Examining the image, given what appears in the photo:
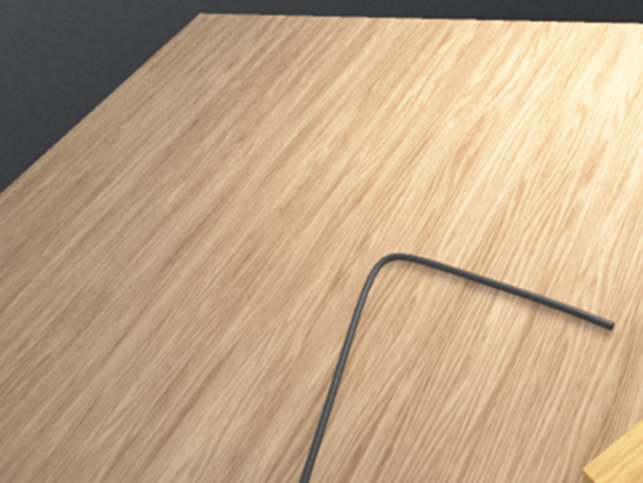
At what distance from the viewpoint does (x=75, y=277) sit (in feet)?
2.118

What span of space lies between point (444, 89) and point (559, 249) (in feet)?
0.852

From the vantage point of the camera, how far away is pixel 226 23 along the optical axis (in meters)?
0.940

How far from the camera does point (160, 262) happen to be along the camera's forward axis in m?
0.612

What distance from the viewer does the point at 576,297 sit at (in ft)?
1.373

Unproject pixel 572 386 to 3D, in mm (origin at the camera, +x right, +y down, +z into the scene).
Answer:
(166, 96, 377)

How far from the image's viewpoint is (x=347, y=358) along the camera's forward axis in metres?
0.456

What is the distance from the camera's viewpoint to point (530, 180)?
510mm

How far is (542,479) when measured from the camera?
34.6cm

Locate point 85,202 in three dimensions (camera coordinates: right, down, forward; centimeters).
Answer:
(-27.7, -4.6, 73.6)

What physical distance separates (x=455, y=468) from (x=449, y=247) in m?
0.187

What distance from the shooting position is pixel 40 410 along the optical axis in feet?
1.759

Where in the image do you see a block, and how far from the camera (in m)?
(639, 466), 0.304 m

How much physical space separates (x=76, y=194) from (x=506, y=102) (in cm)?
51.7

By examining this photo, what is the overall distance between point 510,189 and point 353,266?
0.154m
